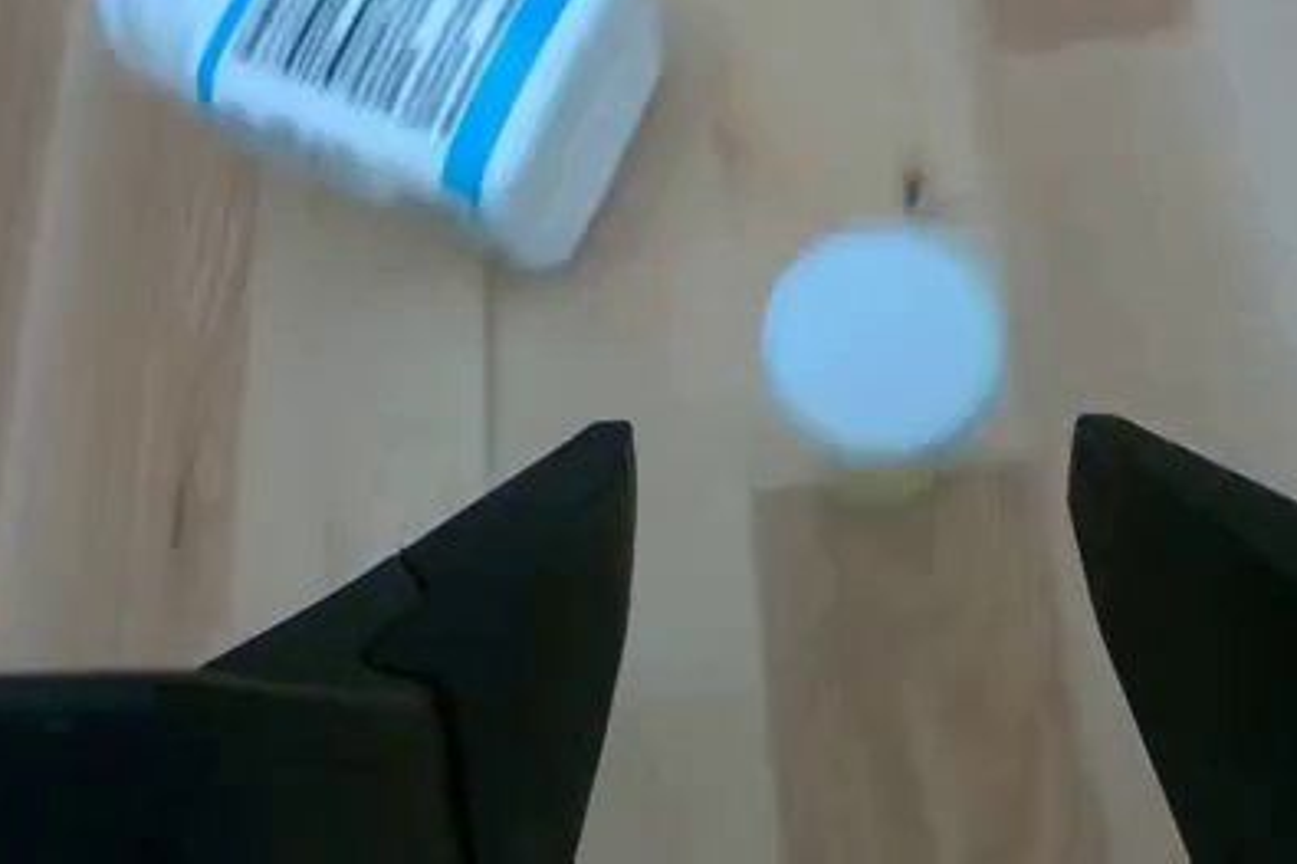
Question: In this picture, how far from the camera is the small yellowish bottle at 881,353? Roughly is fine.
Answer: 11 centimeters

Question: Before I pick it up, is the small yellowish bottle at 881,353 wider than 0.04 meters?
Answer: no

